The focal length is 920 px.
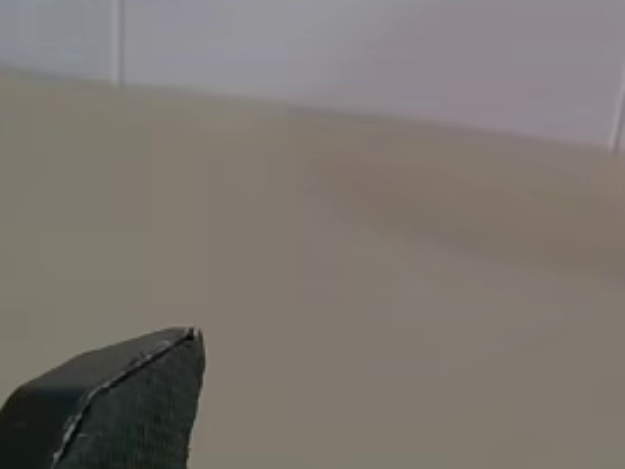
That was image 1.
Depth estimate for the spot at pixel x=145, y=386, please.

The depth is 9 centimetres.

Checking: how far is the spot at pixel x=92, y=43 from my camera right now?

It's 70 centimetres away.

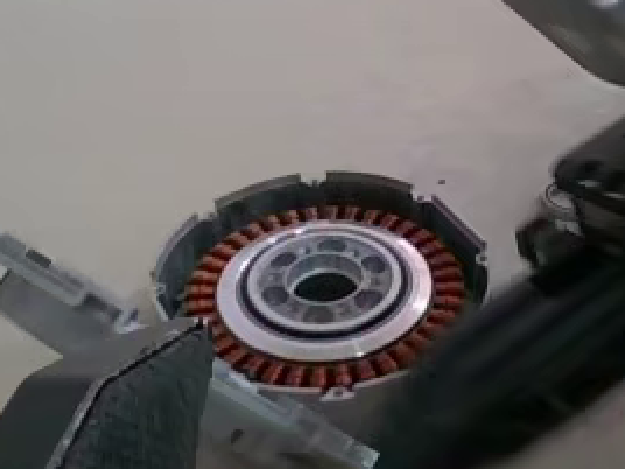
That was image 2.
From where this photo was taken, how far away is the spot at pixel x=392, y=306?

Somewhere near 20 centimetres.

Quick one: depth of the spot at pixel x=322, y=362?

19 centimetres, roughly.

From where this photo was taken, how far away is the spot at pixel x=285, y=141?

It's about 34 centimetres away.

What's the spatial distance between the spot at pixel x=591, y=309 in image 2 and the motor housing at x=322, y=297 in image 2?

The distance is about 6 centimetres.

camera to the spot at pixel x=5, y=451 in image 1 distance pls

It's about 7 centimetres away.

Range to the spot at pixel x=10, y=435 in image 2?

I'd estimate 8 centimetres.

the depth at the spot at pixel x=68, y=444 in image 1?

Its depth is about 7 centimetres.

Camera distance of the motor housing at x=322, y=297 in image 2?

The camera is 20 centimetres from the motor housing at x=322, y=297 in image 2.

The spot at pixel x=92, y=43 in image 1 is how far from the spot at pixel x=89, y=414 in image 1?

My estimate is 66 centimetres.

